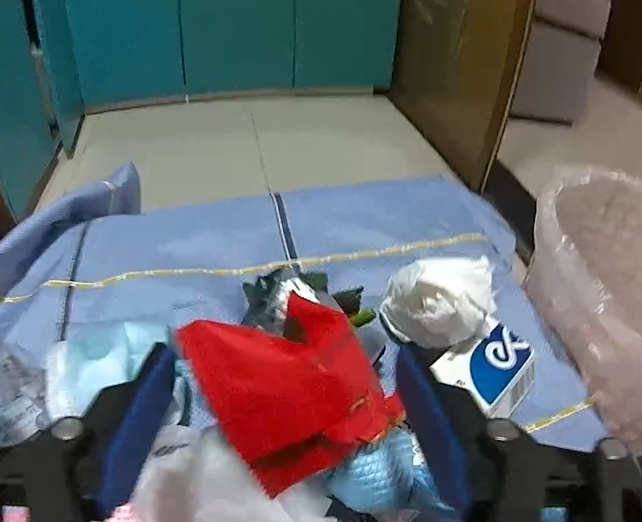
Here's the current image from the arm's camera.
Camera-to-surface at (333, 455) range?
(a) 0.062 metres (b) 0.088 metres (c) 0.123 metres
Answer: (c) 0.123 metres
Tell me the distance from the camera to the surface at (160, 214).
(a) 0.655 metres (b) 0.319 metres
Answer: (b) 0.319 metres
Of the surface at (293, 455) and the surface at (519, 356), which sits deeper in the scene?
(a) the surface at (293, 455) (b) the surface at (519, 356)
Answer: (b) the surface at (519, 356)
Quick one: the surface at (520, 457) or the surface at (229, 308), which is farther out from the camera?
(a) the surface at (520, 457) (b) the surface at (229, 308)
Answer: (b) the surface at (229, 308)
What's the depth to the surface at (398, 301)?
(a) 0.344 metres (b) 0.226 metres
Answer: (b) 0.226 metres
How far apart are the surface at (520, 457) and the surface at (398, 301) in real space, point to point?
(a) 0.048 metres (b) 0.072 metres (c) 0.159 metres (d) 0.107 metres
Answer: (c) 0.159 metres
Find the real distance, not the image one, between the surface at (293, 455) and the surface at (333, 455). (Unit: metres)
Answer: 0.014 metres
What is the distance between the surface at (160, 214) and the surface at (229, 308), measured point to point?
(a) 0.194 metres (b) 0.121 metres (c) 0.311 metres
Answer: (b) 0.121 metres
